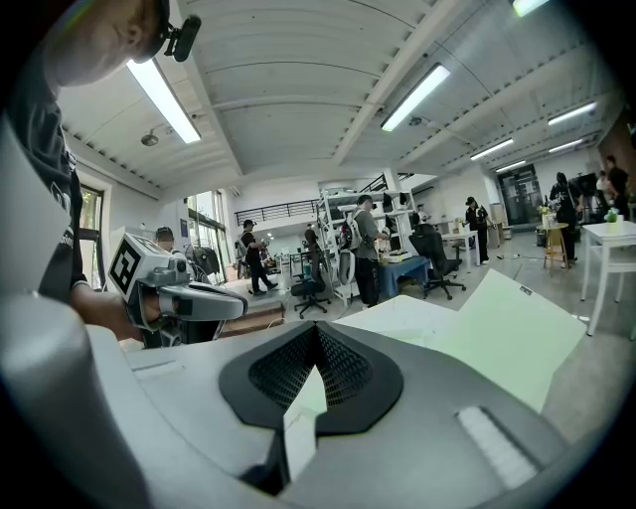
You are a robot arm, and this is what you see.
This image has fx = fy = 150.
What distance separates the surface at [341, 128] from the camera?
211.1 cm
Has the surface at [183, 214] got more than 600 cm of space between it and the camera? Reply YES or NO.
NO
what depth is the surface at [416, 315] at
52.1 cm
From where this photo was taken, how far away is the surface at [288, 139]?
217.8 cm
